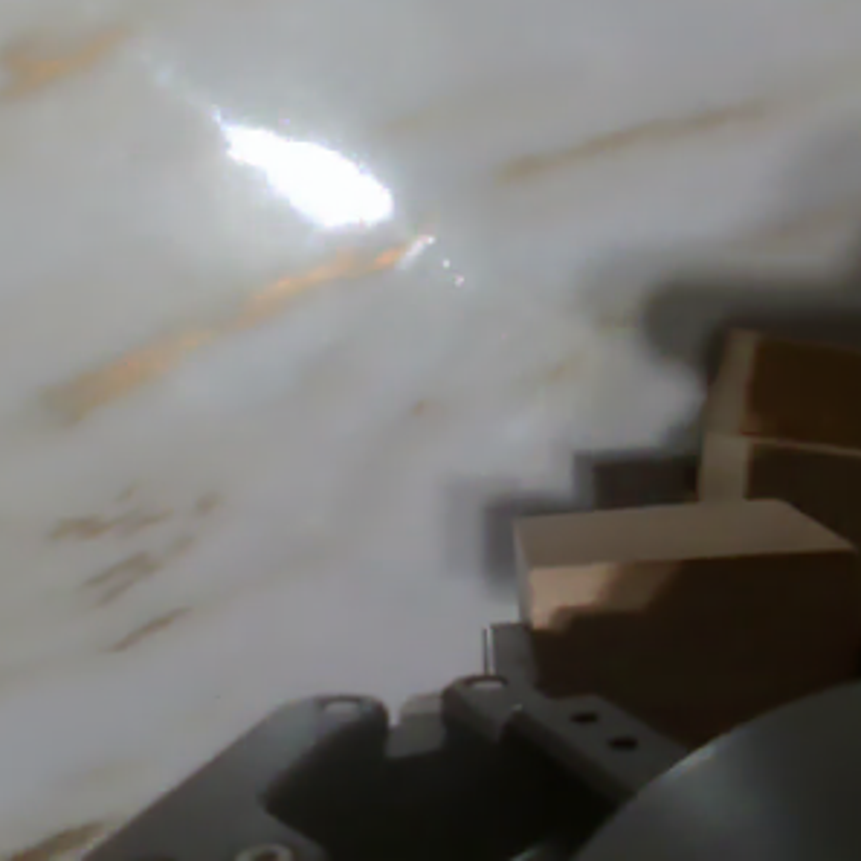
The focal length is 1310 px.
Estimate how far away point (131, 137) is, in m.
0.394
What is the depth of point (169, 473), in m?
0.402
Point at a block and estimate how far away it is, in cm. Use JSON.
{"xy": [694, 613], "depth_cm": 17.9}
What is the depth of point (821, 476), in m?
0.306
